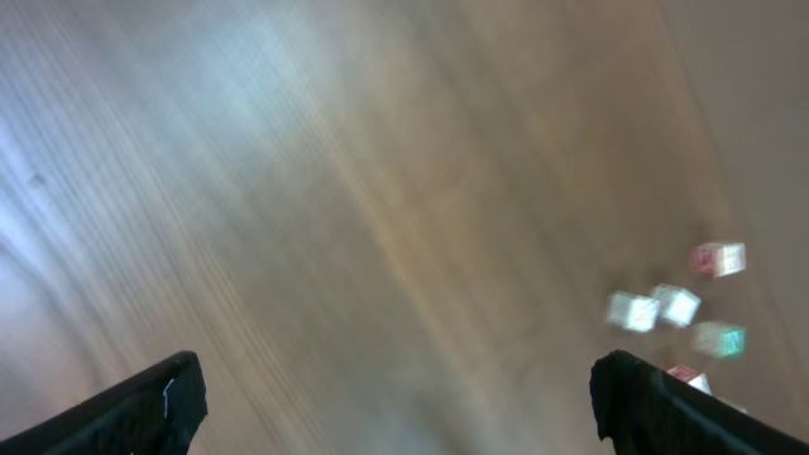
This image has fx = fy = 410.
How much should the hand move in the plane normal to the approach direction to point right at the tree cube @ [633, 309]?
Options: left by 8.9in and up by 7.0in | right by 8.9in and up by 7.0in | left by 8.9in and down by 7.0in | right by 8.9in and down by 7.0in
right by 8.9in and down by 7.0in
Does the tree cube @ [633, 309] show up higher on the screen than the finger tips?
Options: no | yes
yes
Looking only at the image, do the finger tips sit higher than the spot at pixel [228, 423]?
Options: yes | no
yes
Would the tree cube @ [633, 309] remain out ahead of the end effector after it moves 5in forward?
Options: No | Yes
Yes
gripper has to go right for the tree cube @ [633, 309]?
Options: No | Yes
Yes
